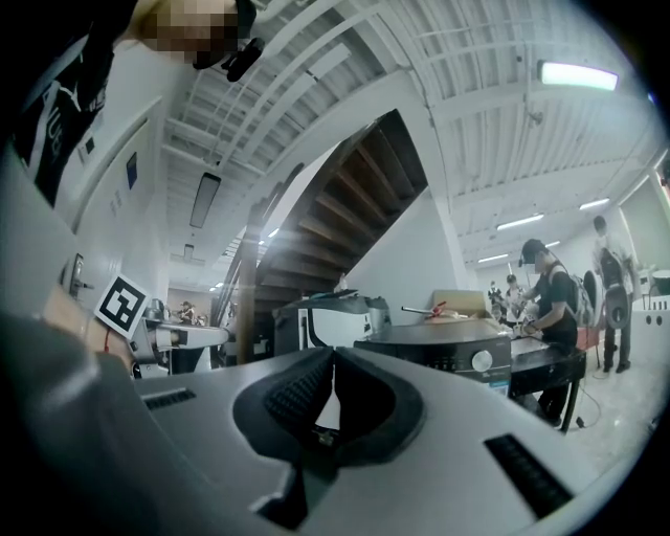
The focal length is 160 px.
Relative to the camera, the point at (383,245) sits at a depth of 7.2 ft.
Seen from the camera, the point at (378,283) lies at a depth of 7.1 ft.
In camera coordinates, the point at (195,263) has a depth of 13.2 ft.
